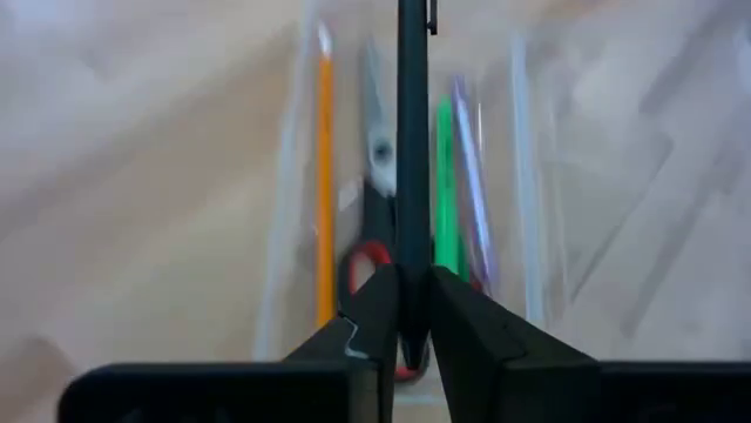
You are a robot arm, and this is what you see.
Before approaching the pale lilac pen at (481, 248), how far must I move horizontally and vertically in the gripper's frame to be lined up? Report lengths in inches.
right: 1.9, then down: 1.4

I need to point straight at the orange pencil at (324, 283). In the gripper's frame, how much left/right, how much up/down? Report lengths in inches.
left: 1.4, then down: 1.5

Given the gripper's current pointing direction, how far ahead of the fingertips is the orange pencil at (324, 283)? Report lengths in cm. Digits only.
6.3

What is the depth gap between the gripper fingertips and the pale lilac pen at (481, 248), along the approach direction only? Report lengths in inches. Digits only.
3.9

